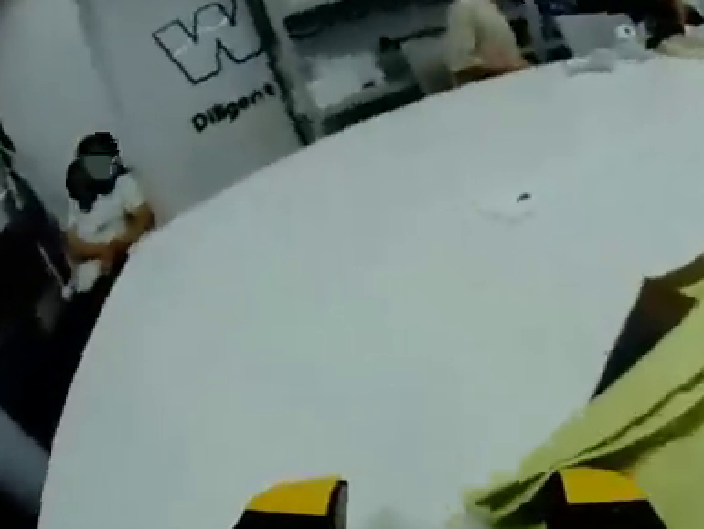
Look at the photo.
In this picture, how far from the camera is point (269, 282)? Answer in cm. Round it. Return JSON. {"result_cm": 33}
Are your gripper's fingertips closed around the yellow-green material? No, the fingertips are apart and nothing is clamped between them.
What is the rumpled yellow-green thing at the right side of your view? A piece of fabric
Judging from the image, how far is the white table at (359, 334) from point (439, 475)? Answer in cm. Round it. Return JSON. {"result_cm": 10}
Looking at this photo, what's the depth of the white table at (359, 334)? Answer in cm. Round it. Return JSON. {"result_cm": 23}
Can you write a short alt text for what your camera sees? A tilted view of a gripper with yellow-and-black tips over a white table with yellow-green fabric on it, with people in the background.
